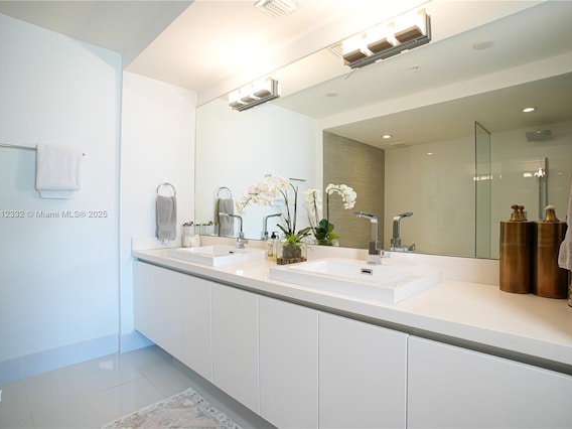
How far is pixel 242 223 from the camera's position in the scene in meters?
2.44

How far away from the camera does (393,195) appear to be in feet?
5.12

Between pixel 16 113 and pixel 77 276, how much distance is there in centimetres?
118

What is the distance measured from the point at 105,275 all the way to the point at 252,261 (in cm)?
128

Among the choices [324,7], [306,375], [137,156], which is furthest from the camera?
[137,156]

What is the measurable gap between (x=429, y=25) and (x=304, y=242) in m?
1.29

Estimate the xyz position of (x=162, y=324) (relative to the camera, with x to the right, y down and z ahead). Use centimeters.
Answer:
(-84, 76, 219)

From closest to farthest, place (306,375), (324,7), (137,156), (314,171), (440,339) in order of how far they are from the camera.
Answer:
1. (440,339)
2. (306,375)
3. (324,7)
4. (314,171)
5. (137,156)

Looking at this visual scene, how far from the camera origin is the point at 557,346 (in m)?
0.68

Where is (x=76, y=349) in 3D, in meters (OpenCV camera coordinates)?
(-1.54, 1.00, 2.38)

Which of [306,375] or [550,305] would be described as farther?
[306,375]

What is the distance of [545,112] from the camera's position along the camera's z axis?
1117mm

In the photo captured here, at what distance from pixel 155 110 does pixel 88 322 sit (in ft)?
5.73

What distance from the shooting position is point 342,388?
1.10 metres

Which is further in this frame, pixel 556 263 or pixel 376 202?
pixel 376 202

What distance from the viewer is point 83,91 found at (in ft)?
7.86

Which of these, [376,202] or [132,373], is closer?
[376,202]

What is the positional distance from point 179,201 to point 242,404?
1759 millimetres

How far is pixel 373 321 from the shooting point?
42.1 inches

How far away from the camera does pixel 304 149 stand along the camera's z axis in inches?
81.1

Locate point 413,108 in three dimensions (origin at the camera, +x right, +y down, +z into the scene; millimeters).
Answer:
(633, -526, 1523)

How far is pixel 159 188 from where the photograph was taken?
106 inches

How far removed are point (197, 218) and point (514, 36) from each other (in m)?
2.51
